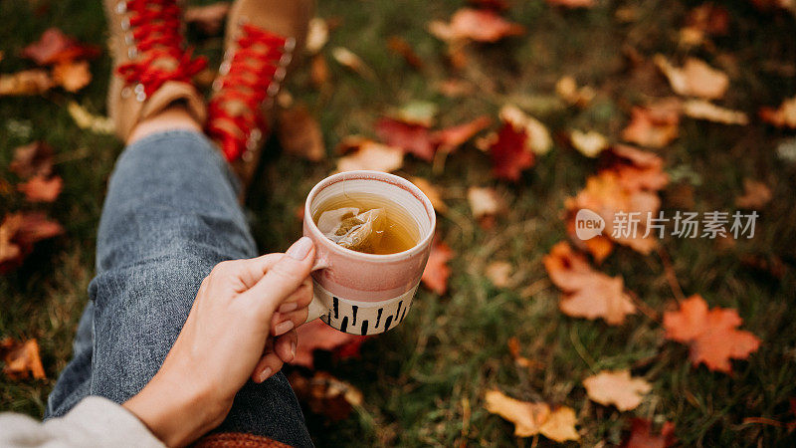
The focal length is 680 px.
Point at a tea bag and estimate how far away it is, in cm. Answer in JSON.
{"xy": [354, 227], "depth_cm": 44.7}
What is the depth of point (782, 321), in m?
0.698
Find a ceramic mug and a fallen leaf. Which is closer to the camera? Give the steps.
Ceramic mug: pixel (359, 272), depth ≈ 42.2 cm
Fallen leaf: pixel (709, 334), depth ≈ 65.8 cm
Comparison: 42.2 < 65.8
Answer: ceramic mug
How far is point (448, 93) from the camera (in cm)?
92.7
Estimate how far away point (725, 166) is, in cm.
85.3
